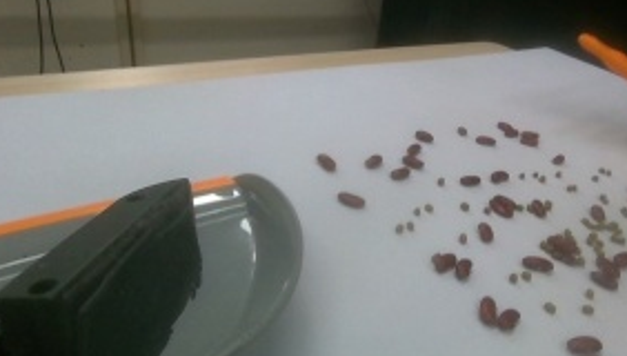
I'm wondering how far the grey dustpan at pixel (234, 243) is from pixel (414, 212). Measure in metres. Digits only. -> 0.108
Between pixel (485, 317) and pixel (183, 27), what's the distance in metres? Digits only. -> 1.471
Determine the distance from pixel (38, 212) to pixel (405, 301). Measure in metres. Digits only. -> 0.192
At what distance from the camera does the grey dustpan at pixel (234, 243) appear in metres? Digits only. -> 0.254
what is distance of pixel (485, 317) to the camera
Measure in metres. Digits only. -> 0.219
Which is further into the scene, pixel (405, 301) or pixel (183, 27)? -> pixel (183, 27)
